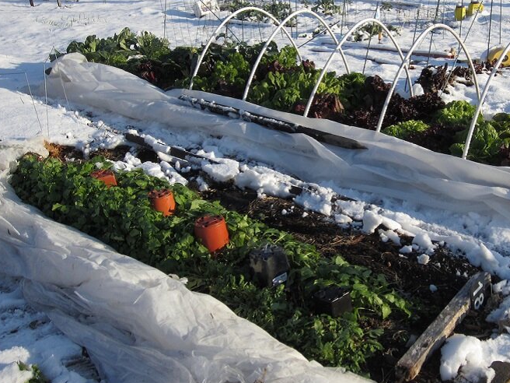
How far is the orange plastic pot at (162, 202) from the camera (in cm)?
425.8
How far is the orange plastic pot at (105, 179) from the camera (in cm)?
465.6
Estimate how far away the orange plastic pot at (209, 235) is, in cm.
400.4
